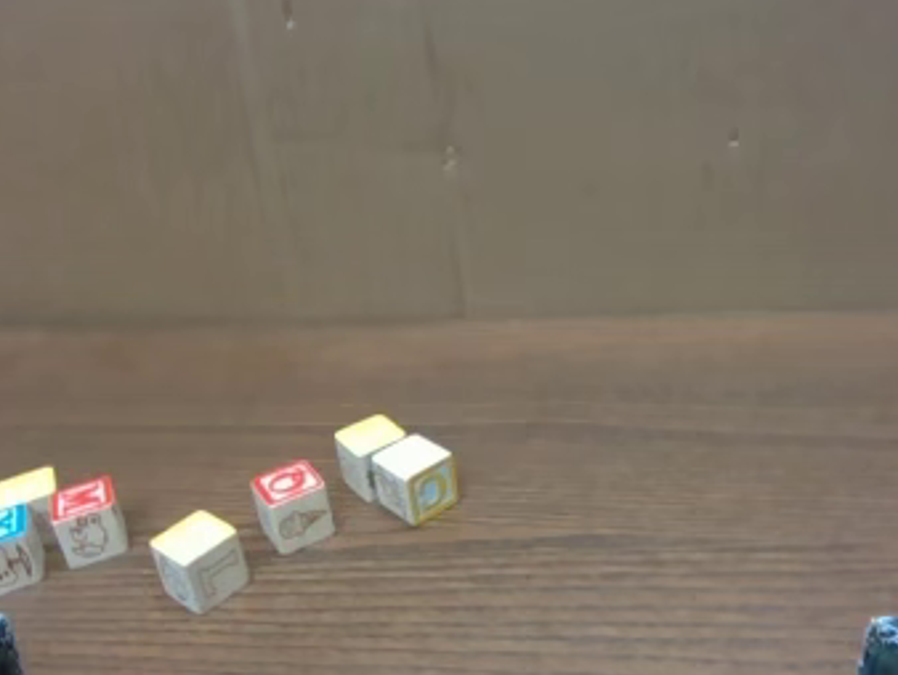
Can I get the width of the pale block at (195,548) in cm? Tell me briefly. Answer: Approximately 4 centimeters.
